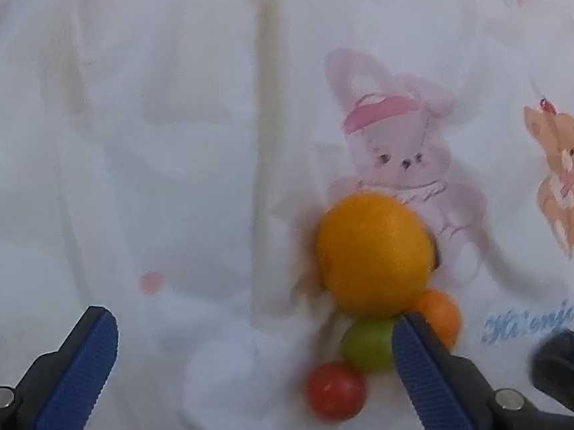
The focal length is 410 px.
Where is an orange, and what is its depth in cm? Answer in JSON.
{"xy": [375, 249], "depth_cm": 17.5}
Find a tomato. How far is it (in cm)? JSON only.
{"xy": [334, 387], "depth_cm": 17.3}
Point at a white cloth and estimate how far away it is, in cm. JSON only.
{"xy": [156, 17], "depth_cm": 21.6}
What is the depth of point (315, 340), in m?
0.197
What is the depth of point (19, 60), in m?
0.183
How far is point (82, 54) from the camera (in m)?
0.196
